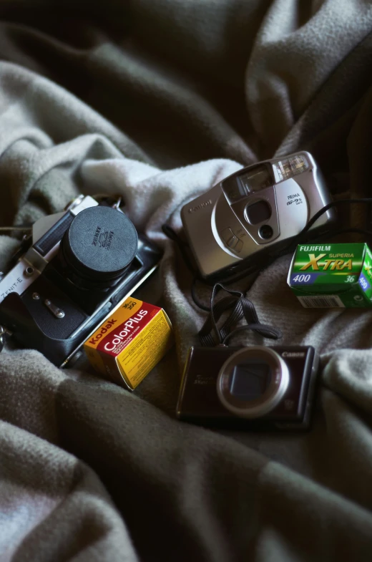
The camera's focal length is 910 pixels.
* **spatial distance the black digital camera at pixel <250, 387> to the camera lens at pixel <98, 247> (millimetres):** 163
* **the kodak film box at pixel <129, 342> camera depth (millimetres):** 649
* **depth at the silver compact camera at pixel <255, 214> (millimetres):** 694
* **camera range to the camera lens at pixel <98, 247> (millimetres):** 679
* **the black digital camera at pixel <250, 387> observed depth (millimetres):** 602
